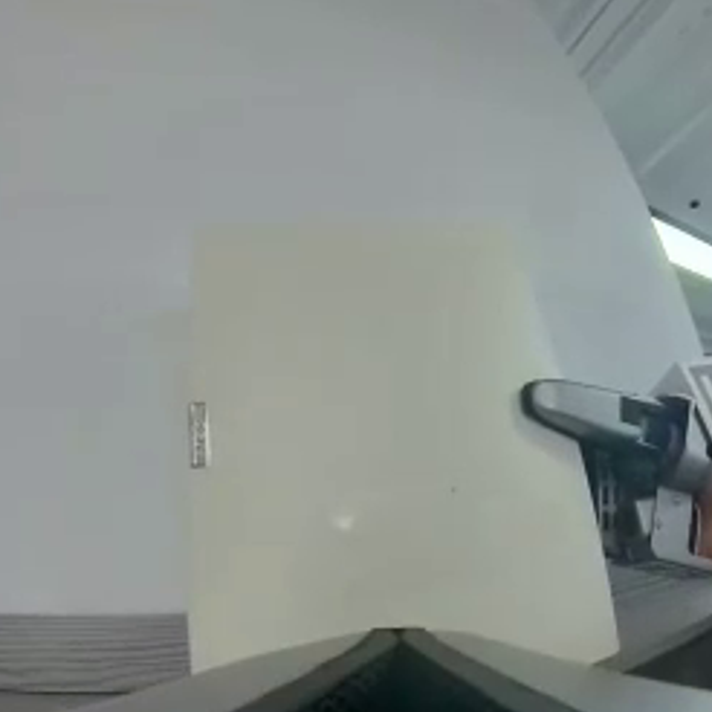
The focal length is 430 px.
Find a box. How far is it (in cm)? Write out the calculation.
Pixel: (377, 452)
Endpoints: (191, 447), (559, 439)
Size in the image = √((559 − 191)² + (447 − 439)²) = 368 px
Actual size ≈ 22.2 cm
Distance = focal length × actual size / size in the image = 430 × 22.2 / 368 = 25.9 cm
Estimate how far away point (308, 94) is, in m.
0.508
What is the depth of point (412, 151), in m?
0.532
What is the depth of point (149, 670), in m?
0.259
